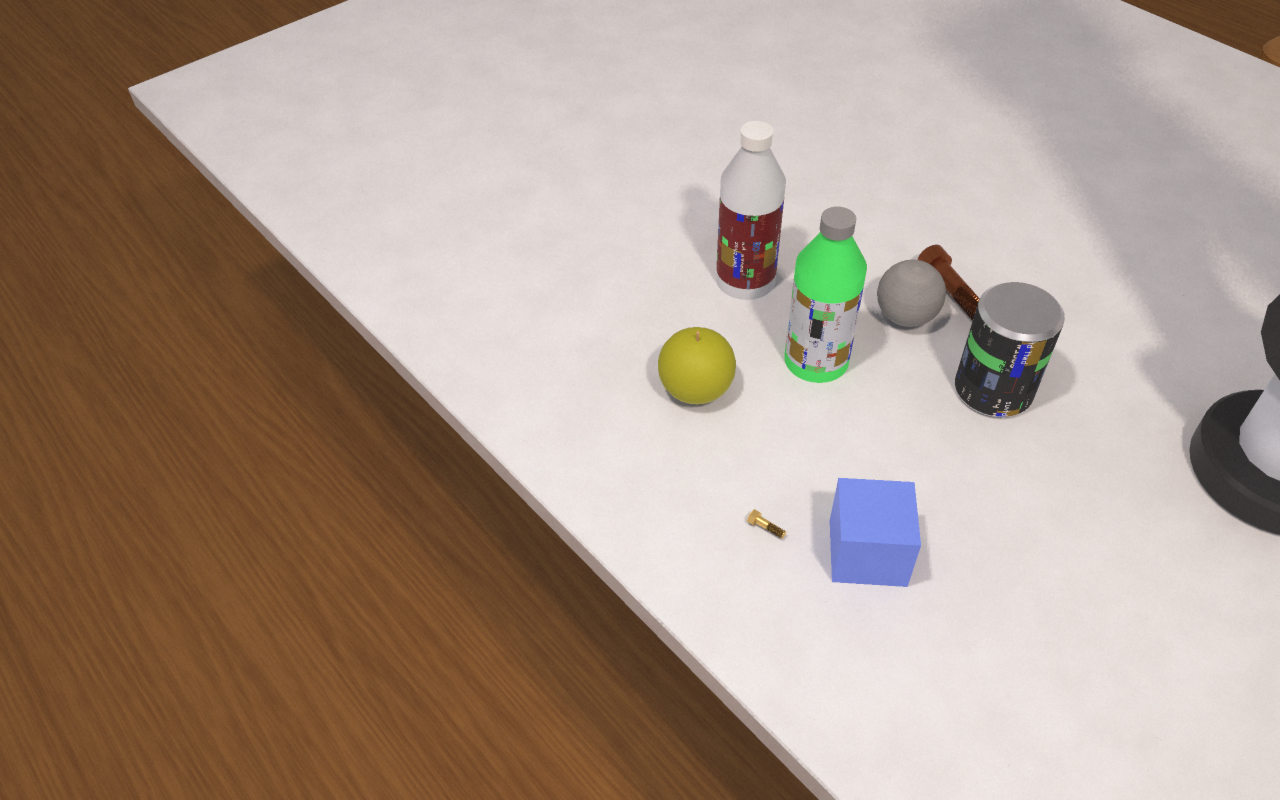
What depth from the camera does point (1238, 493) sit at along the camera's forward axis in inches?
35.33

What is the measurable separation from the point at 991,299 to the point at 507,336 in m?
0.466

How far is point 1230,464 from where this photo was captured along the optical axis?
0.909m

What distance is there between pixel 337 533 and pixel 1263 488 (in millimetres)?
1293

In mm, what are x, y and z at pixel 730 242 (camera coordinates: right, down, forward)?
(90, -157, 1055)

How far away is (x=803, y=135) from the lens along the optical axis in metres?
1.290

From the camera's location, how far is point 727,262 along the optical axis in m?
1.077

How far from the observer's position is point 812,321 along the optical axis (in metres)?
0.968

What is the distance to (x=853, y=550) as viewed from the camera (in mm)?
843

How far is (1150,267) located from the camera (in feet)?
3.689

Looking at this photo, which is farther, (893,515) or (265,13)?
(265,13)

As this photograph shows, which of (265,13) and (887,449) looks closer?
(887,449)

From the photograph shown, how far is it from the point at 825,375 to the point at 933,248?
0.670ft

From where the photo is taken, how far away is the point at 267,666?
1541 mm

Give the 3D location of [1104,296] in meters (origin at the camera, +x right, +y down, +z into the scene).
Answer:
(0.480, -0.107, 1.097)

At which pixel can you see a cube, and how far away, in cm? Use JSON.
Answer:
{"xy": [874, 532], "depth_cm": 83.8}

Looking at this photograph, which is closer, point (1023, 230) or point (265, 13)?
point (1023, 230)

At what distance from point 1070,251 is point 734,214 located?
15.40 inches

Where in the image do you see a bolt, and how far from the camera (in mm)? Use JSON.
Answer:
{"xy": [765, 523], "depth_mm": 909}
